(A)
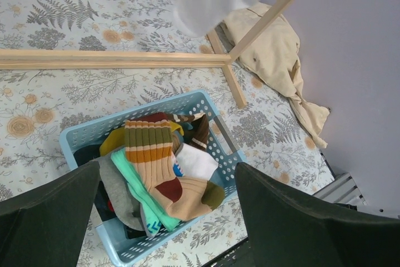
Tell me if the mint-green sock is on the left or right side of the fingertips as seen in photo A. left
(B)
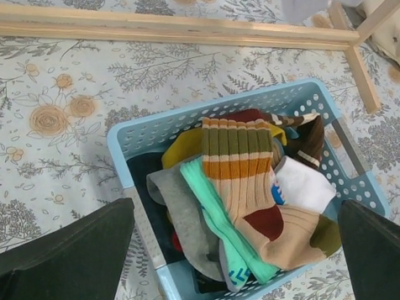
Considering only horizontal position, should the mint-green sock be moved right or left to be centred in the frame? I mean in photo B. left
